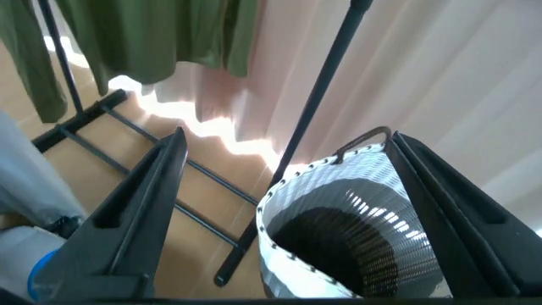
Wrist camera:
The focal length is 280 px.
Input: Quick one: depth of point (452, 102)?
A. 30.2 centimetres
B. 63.4 centimetres
C. 14.4 centimetres
Output: B
Input: What's the depth of point (146, 146) in this frame?
A. 56.8 centimetres
B. 34.0 centimetres
C. 94.9 centimetres
D. 158.6 centimetres
Output: C
Input: Report the depth value at point (362, 116).
A. 75.8 centimetres
B. 152.1 centimetres
C. 107.4 centimetres
D. 53.5 centimetres
Output: A
Input: Estimate how far point (146, 17) lies from point (219, 117) in the physical scene.
A. 95.1 centimetres
B. 24.4 centimetres
C. 188.0 centimetres
D. 48.1 centimetres
Output: D
Input: What's the camera depth reading for point (219, 117)?
A. 22.1 centimetres
B. 47.3 centimetres
C. 101.6 centimetres
Output: C
Input: Is point (378, 207) less than 30 centimetres from the camera?
A. Yes
B. No
Output: B
Input: Need depth of point (146, 17) from the camera.
A. 30.5 centimetres
B. 56.5 centimetres
C. 104.7 centimetres
D. 16.5 centimetres
Output: B
Input: Give me the range from the camera to point (14, 43).
A. 82.8 centimetres
B. 46.4 centimetres
C. 147.7 centimetres
Output: B
